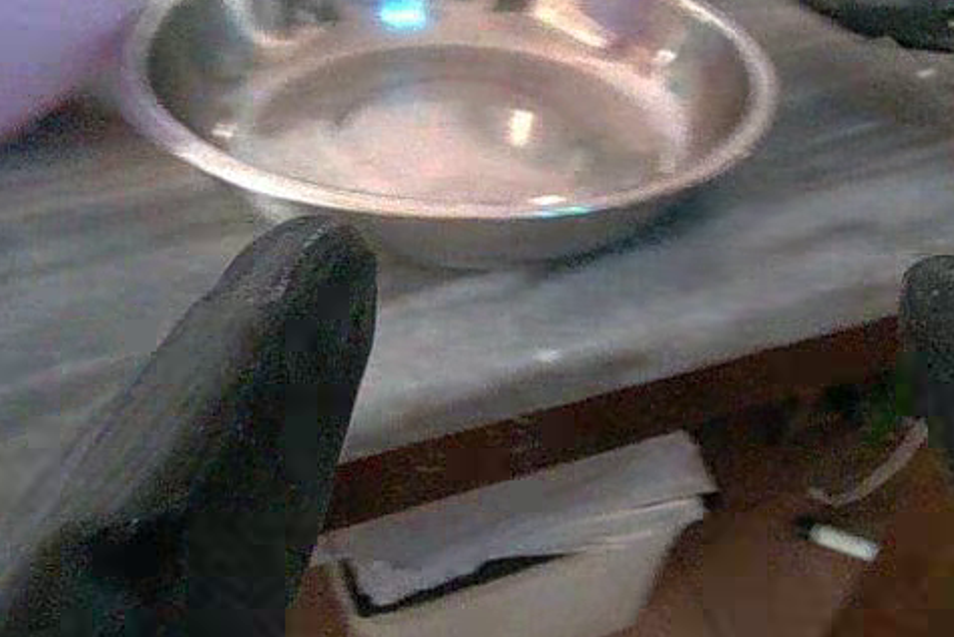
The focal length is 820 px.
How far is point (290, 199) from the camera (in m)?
0.153
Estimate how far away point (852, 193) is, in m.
0.227
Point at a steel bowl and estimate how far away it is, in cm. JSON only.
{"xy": [456, 93], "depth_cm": 24.5}
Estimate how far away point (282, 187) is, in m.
0.152
